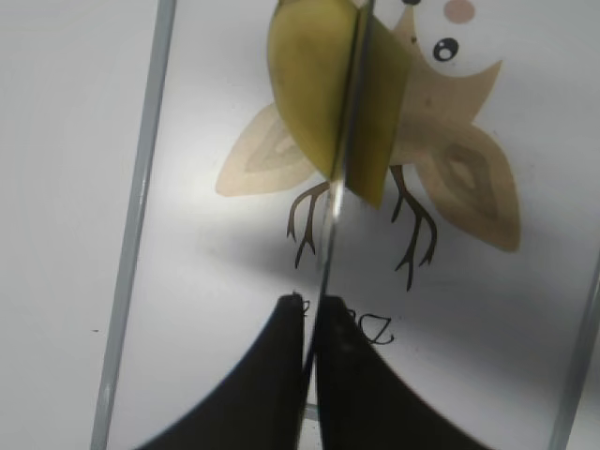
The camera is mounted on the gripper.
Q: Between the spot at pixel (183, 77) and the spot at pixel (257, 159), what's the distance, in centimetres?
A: 4.7 cm
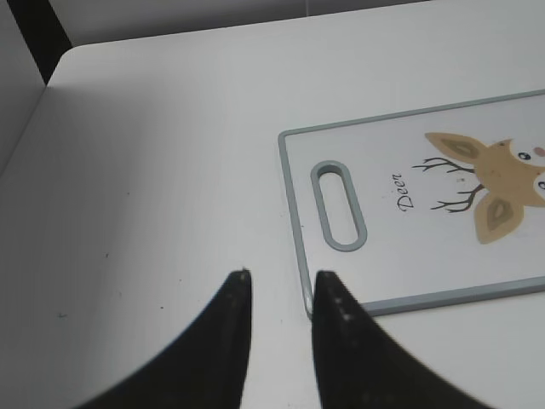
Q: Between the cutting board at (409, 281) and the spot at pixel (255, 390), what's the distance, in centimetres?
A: 15.2 cm
